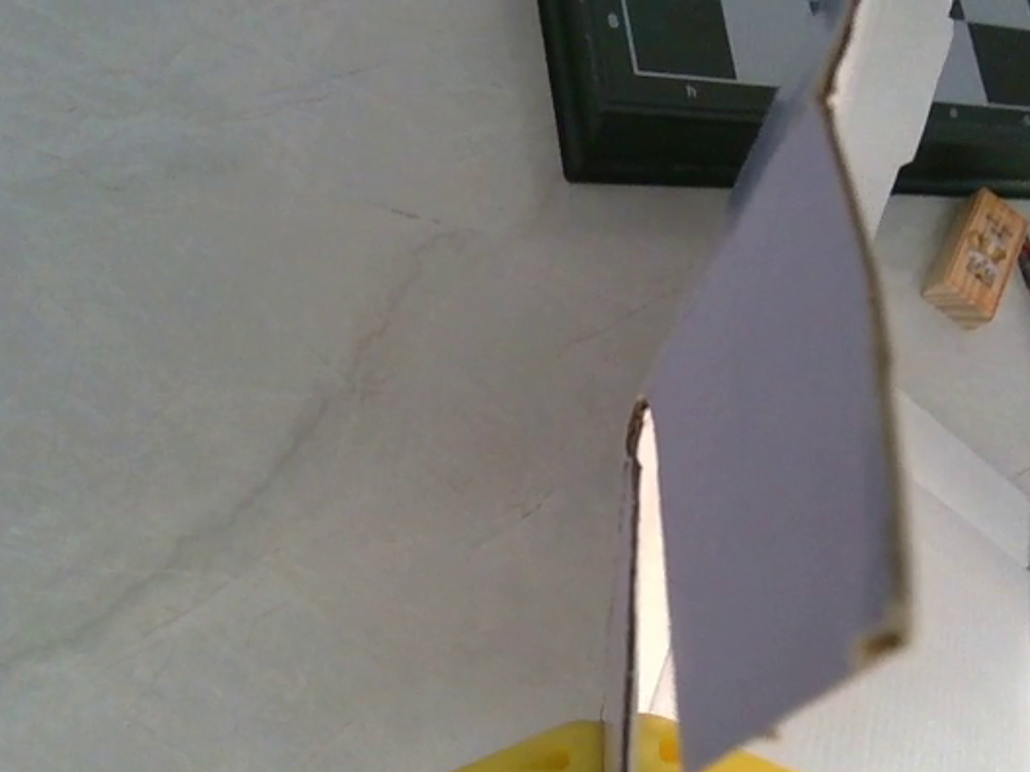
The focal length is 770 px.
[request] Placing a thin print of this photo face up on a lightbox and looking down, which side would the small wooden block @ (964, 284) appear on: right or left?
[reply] Right.
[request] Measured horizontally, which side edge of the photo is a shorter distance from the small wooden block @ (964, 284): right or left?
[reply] Right.
